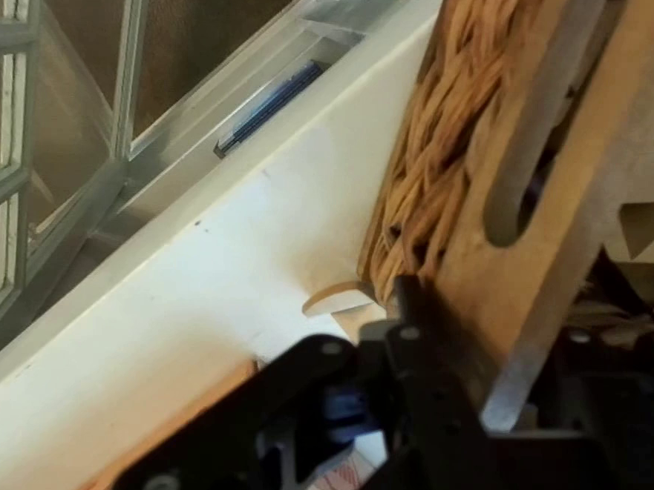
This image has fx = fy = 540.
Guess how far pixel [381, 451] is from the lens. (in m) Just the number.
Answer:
0.286
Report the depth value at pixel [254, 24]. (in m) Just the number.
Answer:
1.195
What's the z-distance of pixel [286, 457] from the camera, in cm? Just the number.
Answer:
10.3
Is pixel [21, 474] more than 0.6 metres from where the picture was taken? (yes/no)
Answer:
no
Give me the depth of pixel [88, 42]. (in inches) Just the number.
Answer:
45.3
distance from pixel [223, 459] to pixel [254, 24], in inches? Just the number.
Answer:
48.3
